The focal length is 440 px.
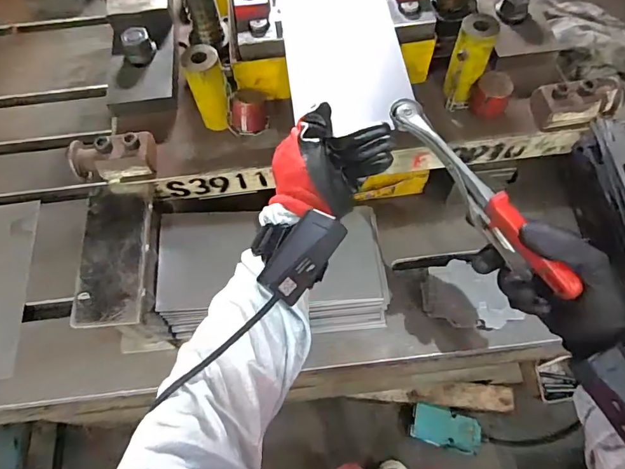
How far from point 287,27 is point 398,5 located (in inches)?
5.08

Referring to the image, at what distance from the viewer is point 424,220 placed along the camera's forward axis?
618mm

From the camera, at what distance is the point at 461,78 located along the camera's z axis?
507 mm

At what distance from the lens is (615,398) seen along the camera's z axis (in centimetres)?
29.3

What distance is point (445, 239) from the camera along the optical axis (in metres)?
0.591

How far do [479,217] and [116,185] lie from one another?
39.8 centimetres

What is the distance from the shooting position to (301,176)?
365 millimetres

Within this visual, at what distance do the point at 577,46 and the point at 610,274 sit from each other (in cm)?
53.2

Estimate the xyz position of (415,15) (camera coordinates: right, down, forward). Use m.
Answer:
(0.115, -0.244, 0.490)

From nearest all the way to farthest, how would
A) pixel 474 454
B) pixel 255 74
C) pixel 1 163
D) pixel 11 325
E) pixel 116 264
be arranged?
pixel 116 264 → pixel 255 74 → pixel 11 325 → pixel 1 163 → pixel 474 454

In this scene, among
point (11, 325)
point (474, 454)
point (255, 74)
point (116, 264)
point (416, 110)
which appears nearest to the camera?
point (416, 110)

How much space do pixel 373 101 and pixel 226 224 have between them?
267 mm

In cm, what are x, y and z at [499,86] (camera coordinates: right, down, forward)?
(21.3, -16.9, 50.2)

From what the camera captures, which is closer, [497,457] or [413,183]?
[413,183]

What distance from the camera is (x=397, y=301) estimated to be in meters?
0.565

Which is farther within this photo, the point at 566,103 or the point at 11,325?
the point at 11,325

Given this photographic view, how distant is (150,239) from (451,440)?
1.100 m

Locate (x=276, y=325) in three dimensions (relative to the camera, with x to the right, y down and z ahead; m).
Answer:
(-0.028, 0.070, 0.340)

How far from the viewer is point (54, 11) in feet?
2.862

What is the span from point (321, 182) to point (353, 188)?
0.191 feet

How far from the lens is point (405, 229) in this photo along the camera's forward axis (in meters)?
0.627

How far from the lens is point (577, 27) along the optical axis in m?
0.695

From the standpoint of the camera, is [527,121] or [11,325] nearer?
[527,121]
